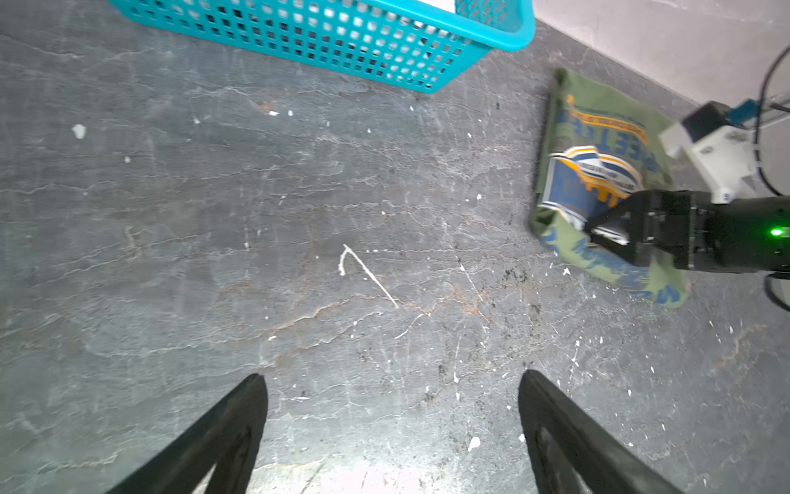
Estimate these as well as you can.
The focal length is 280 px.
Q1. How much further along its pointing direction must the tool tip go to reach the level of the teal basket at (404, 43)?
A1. about 21.2 cm

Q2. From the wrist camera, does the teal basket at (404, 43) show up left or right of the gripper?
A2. right

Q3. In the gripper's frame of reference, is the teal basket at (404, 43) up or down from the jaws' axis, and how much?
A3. 12.0 cm up

